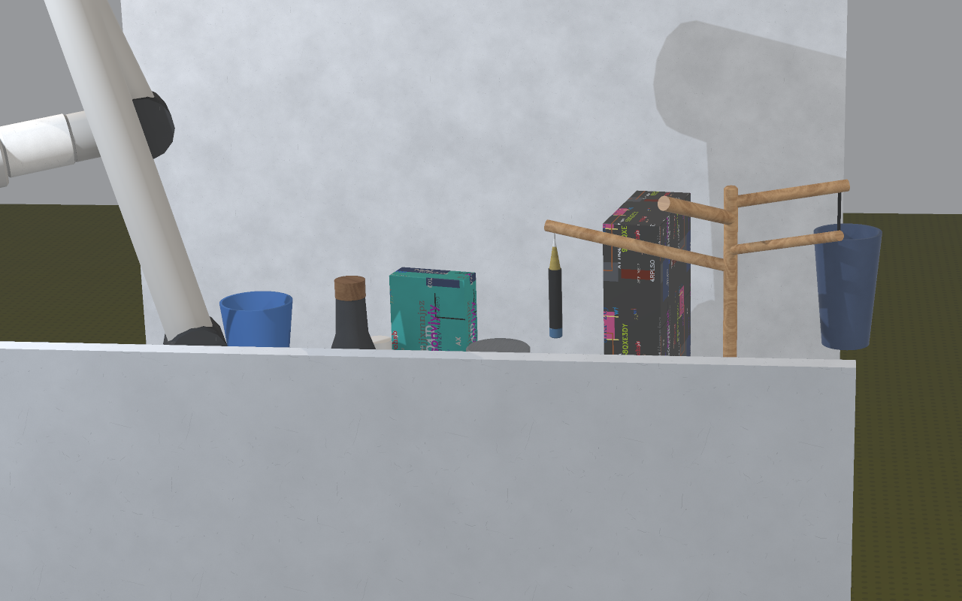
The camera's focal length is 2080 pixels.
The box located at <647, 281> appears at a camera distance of 2.27 m.
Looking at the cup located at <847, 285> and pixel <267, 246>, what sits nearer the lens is the cup located at <847, 285>.
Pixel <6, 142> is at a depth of 2.01 m.
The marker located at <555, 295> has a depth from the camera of 2.07 m.
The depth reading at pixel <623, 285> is 2.28 m.
